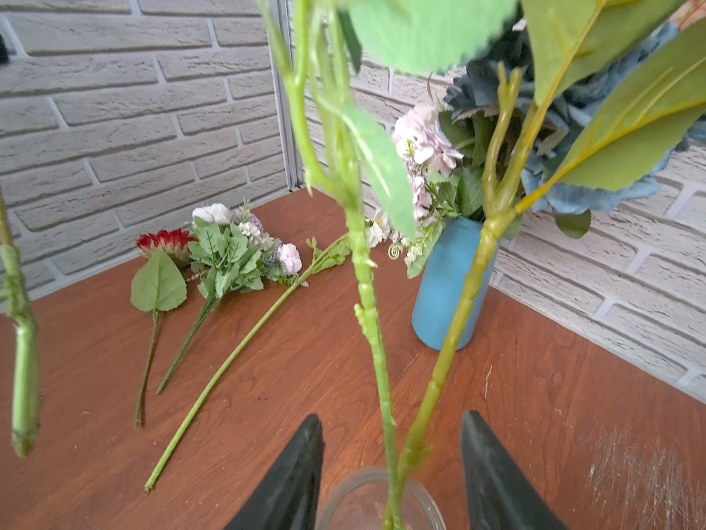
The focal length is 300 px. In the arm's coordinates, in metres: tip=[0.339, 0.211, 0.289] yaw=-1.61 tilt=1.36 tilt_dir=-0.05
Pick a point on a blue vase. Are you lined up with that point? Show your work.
Blue vase: at (451, 258)
Going straight down, the gripper lands: below the image
Offset right in the image ≈ 0.084 m
Offset up in the image ≈ 0.238 m
Image right, in the arm's axes = (cos(yaw), sin(yaw)) = (cos(-1.61), sin(-1.61)) = (-0.039, -0.999)
Image up, in the arm's axes = (-sin(yaw), cos(yaw)) = (0.999, -0.039)
Move = offset right × image right + offset up × image up = 0.084 × (-0.039, -0.999) + 0.238 × (0.999, -0.039) = (0.234, -0.093) m
Goal = tip + move = (0.339, 0.211) + (0.234, -0.093) = (0.573, 0.118) m
Distance to move = √(0.234² + (-0.093)²) = 0.252 m
Lined up (within 0.02 m)? 0.252 ≥ 0.02, so no
